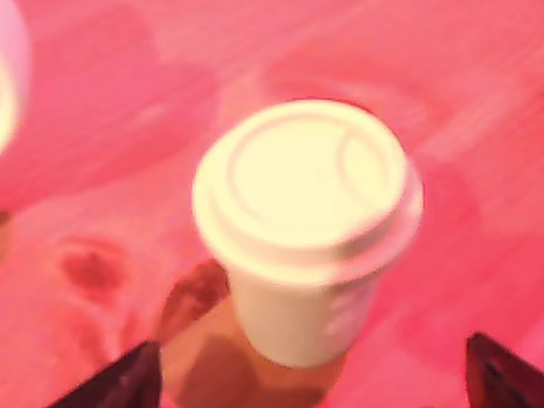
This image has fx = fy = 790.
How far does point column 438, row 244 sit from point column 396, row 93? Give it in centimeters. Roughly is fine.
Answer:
about 5 centimeters
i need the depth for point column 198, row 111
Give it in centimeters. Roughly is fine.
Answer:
about 19 centimeters
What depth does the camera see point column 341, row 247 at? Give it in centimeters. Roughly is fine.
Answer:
about 11 centimeters
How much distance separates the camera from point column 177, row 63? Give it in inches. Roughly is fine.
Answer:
about 8 inches
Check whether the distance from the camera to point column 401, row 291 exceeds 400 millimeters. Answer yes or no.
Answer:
no
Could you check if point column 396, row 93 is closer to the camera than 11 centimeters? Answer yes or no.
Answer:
no
